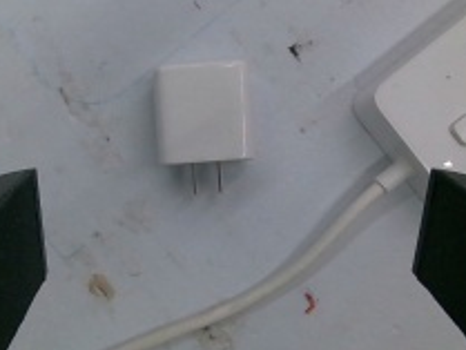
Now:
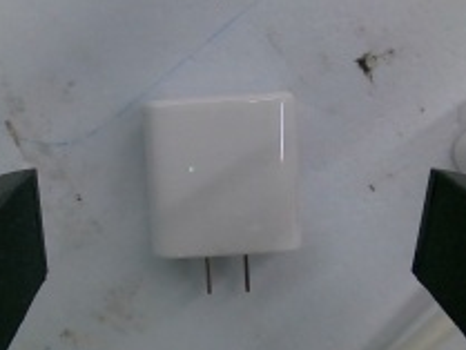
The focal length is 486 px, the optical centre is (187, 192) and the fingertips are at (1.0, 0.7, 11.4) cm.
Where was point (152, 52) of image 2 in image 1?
[157, 43]
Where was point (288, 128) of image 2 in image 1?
[245, 86]
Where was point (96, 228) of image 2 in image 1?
[119, 159]
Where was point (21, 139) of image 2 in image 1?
[69, 100]
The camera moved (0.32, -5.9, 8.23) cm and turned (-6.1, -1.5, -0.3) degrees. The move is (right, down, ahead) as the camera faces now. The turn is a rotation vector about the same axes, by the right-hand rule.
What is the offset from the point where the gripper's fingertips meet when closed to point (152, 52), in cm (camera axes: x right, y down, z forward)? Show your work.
Match in image 1: (157, 43)
Lens distortion: small
Without the rotation = (157, 43) rotated by (6.1, 1.5, 0.3) degrees = (170, -16)
Shift in y = -16 - 52 = -68 px
Pixels from centre = -16 - 192 = -208 px
Depth = (focal length · move down - pixels from centre · move ahead) / shift = (486 · (-5.9) - (-208) · 8.23) / (-68) = (-2867.4 - (-1711.84)) / (-68) = -1155.56 / (-68) = 17.0 cm
Right of the camera = (x - centre x) · depth / focal length = (152 - 187) · 17.0 / 486 = -1.2 cm
Down from the camera = (y - centre y) · depth / focal length = (52 - 192) · 17.0 / 486 = -4.9 cm
Offset = (right, down, depth) - fingertips = (-1.2, -4.9, 17.0) - (1.0, 0.7, 11.4) = (-2.2, -5.6, 5.6) cm
Between the fingers? no
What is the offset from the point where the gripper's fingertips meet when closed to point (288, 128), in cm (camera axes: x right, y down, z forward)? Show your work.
Match in image 1: (245, 86)
Lens distortion: small
Without the rotation = (245, 86) rotated by (6.1, 1.5, 0.3) degrees = (261, 30)
Shift in y = 30 - 128 = -98 px
Pixels from centre = 30 - 192 = -162 px
Depth = (focal length · move down - pixels from centre · move ahead) / shift = (486 · (-5.9) - (-162) · 8.23) / (-98) = (-2867.4 - (-1333.26)) / (-98) = -1534.14 / (-98) = 15.7 cm
Right of the camera = (x - centre x) · depth / focal length = (288 - 187) · 15.7 / 486 = 3.3 cm
Down from the camera = (y - centre y) · depth / focal length = (128 - 192) · 15.7 / 486 = -2.1 cm
Offset = (right, down, depth) - fingertips = (3.3, -2.1, 15.7) - (1.0, 0.7, 11.4) = (2.3, -2.8, 4.3) cm
Between the fingers? no
